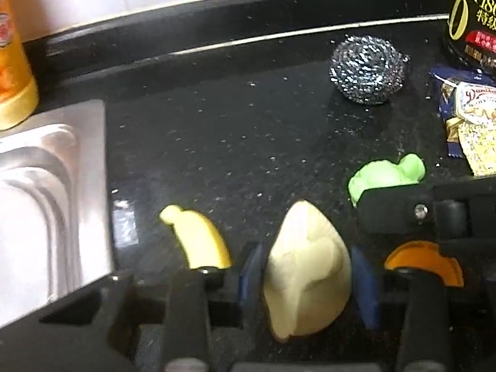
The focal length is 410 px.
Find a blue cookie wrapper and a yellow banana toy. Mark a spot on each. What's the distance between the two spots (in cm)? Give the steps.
Blue cookie wrapper: at (470, 104), depth ≈ 28.8 cm
Yellow banana toy: at (198, 237), depth ≈ 20.1 cm
Difference across the image ≈ 19.7 cm
Depth difference = 28.8 - 20.1 = 8.7 cm
Straight-line distance = √(difference across the image² + depth difference²) = √(19.7² + 8.7²) = 21.5 cm
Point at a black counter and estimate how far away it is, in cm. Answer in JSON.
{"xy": [217, 142], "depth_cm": 27.4}
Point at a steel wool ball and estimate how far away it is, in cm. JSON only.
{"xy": [367, 69], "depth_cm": 28.3}
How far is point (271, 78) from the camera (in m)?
0.32
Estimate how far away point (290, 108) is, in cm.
30.1
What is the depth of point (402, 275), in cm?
9.9
